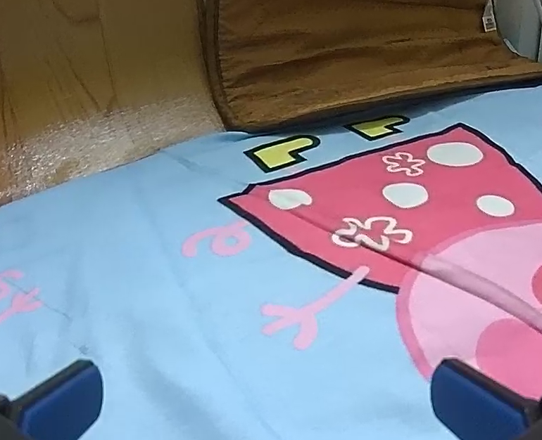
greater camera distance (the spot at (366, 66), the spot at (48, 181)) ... The spot at (366, 66)
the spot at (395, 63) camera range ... 0.497 metres
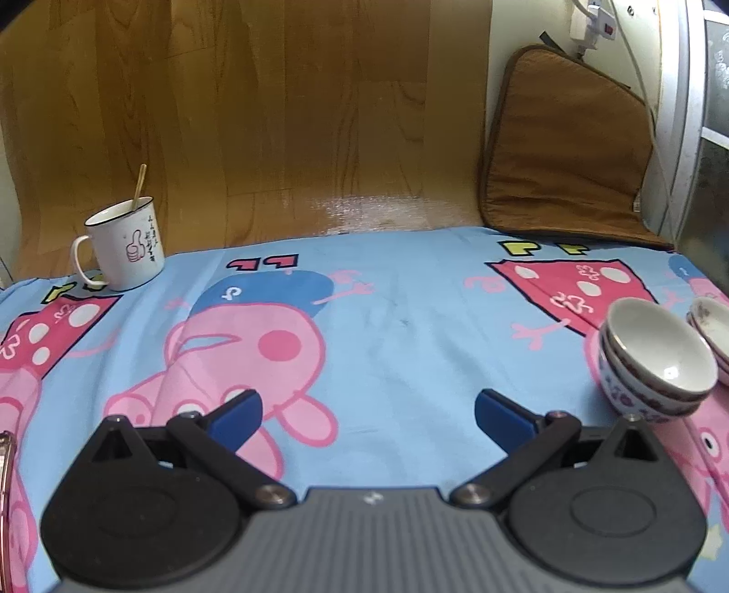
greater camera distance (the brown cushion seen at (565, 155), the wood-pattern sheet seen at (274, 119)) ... The brown cushion
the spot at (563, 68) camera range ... 0.333 metres
